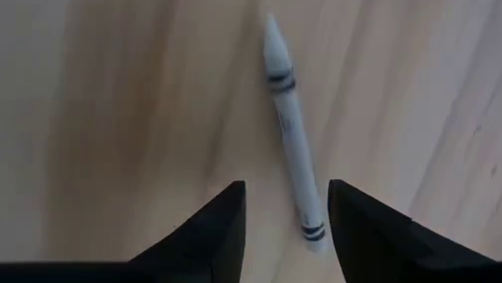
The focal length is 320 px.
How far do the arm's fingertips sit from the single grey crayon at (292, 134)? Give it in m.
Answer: 0.02
